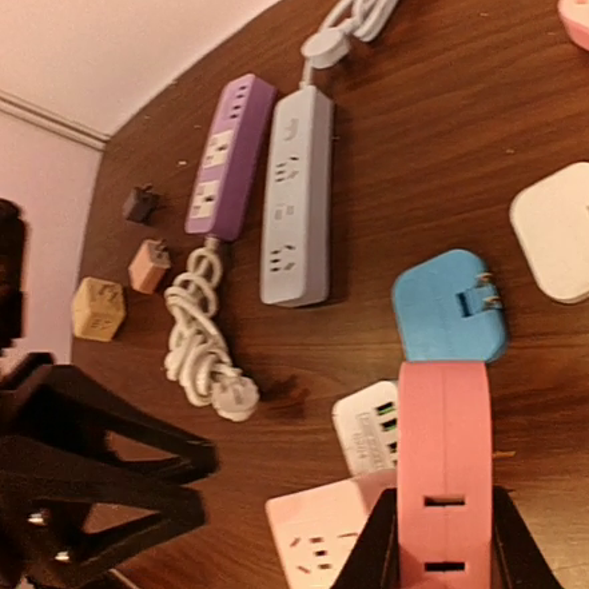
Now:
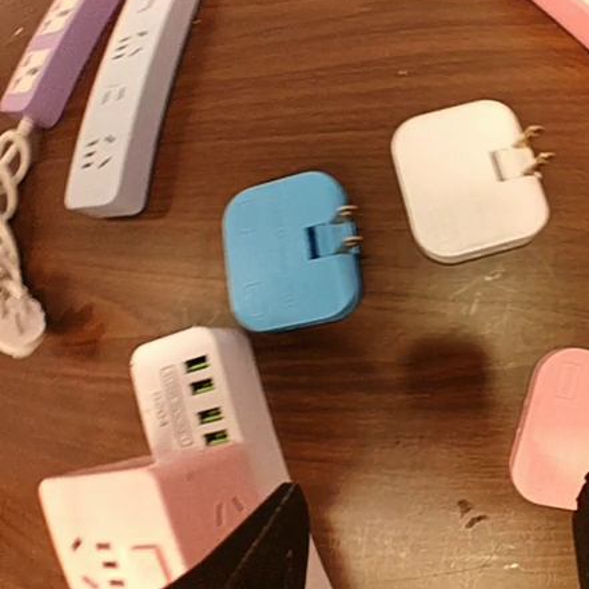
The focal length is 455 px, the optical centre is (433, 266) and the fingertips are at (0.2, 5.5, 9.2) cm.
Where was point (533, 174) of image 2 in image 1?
out of view
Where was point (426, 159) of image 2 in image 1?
[539, 223]
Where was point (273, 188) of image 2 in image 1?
[427, 267]
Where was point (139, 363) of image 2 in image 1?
[339, 414]
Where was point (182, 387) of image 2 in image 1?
[376, 427]
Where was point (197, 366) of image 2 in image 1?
[385, 410]
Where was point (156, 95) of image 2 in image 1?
[319, 207]
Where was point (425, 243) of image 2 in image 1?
[550, 291]
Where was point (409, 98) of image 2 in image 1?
[520, 172]
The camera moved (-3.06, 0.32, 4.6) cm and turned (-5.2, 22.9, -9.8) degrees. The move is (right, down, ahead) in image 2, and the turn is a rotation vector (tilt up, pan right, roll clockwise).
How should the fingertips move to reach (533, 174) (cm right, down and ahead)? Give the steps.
Same point in image 1: out of view, so can't triangulate
Depth by eye ≈ 18.5 cm
Right of the camera ≈ 4.2 cm
Down from the camera ≈ -3.9 cm
Offset = (right, down, depth) - fingertips = (4.2, -3.9, 18.5) - (0.2, 5.5, 9.2) = (4.0, -9.4, 9.3) cm
Would closing now pinch that exact spot? no
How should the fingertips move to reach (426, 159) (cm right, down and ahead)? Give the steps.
Same point in image 1: (539, 223)
Lens distortion: small
With the camera's turn undone = (539, 223) rotated by (5.2, -22.9, 9.8) degrees = (365, 185)
Parallax in x = 365 - 426 = -61 px
Pixels from centre = 365 - 433 = -68 px
Depth = (focal length · move right - pixels from centre · move ahead) / parallax = (455 · (-3.06) - (-68) · 4.6) / (-61) = (-1392.3 - (-312.8)) / (-61) = -1079.5 / (-61) = 17.7 cm
Right of the camera = (x - centre x) · depth / focal length = (426 - 433) · 17.7 / 455 = -0.3 cm
Down from the camera = (y - centre y) · depth / focal length = (159 - 266) · 17.7 / 455 = -4.2 cm
Offset = (right, down, depth) - fingertips = (-0.3, -4.2, 17.7) - (0.2, 5.5, 9.2) = (-0.5, -9.7, 8.5) cm
Would closing now pinch that exact spot? no
